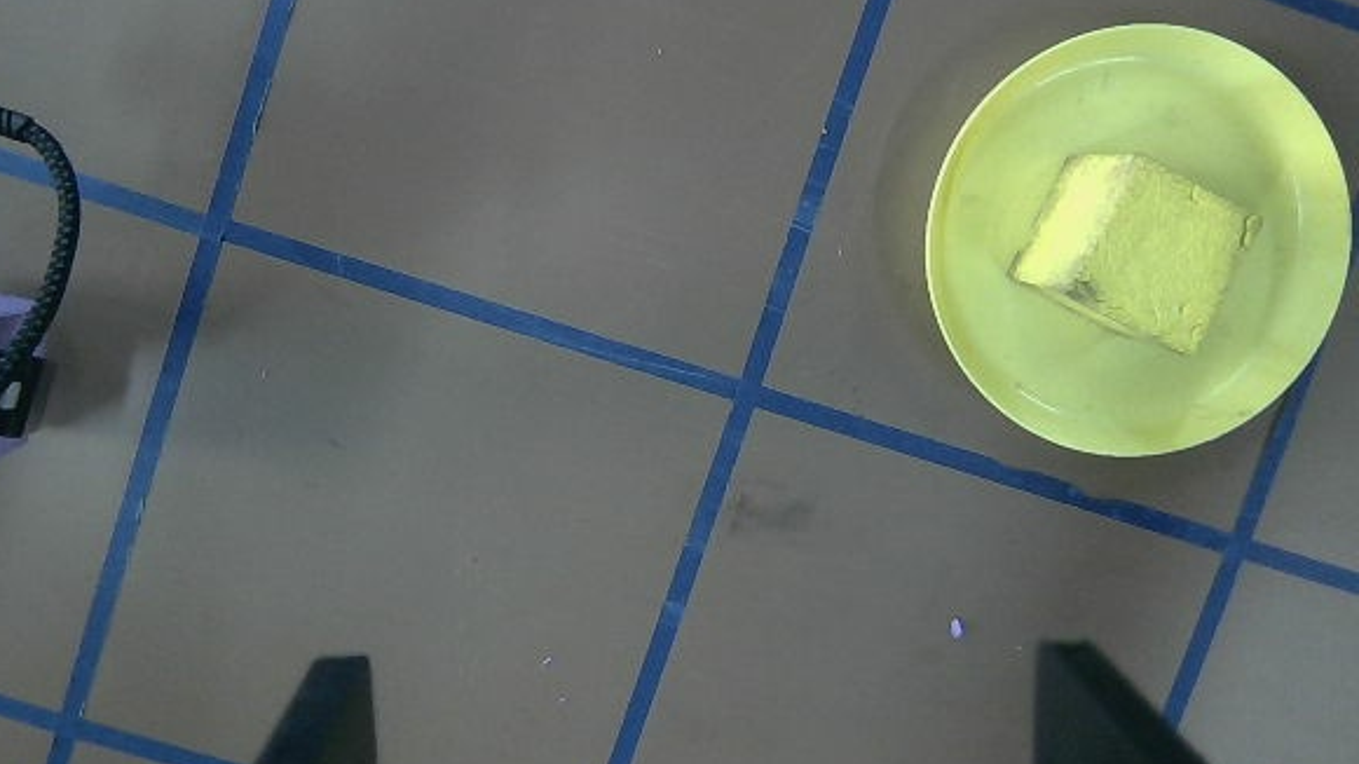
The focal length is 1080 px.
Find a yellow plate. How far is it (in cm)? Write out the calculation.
Position in the image: (1179, 94)
Edges: (1137, 26), (1137, 455)
Span in pixels = 455 - 26 = 429 px
True span ≈ 18.6 cm
Distance = focal length · true span / span in pixels = 1080 · 18.6 / 429 = 46.8 cm
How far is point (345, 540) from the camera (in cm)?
48.7
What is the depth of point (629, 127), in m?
0.47
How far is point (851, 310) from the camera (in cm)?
48.3
